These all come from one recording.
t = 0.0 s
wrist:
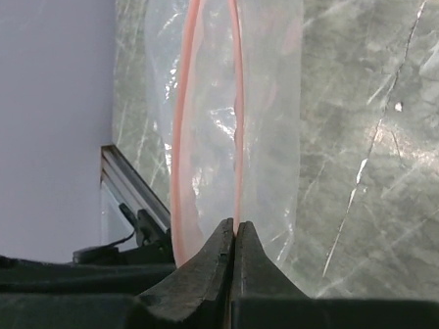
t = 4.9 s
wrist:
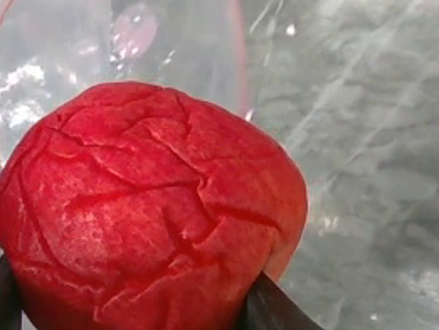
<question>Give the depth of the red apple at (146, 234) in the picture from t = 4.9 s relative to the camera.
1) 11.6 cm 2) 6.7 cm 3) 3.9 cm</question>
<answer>1)</answer>
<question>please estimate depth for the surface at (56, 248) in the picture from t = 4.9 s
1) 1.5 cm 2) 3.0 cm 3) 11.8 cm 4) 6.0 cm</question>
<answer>3)</answer>
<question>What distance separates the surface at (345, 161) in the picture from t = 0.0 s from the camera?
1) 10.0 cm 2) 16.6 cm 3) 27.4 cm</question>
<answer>3)</answer>
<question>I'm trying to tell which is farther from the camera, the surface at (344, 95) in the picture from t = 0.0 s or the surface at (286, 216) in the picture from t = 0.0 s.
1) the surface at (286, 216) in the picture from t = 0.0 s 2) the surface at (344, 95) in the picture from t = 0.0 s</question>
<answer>1)</answer>
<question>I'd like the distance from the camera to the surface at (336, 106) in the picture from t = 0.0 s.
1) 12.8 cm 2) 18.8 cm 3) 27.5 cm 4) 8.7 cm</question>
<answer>3)</answer>
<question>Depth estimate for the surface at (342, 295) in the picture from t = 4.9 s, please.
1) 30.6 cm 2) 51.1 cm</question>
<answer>1)</answer>
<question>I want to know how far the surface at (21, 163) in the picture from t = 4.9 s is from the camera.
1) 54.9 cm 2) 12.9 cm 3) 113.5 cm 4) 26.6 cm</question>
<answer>2)</answer>
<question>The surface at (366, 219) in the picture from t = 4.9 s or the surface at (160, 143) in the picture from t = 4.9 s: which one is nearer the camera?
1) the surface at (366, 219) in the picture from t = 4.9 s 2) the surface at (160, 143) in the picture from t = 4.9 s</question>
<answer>2)</answer>
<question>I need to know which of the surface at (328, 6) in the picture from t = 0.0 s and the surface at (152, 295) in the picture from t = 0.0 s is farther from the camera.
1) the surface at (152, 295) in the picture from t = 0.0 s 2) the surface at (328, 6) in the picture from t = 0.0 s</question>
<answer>2)</answer>
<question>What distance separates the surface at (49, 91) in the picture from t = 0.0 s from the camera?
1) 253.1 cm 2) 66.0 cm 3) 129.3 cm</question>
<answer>2)</answer>
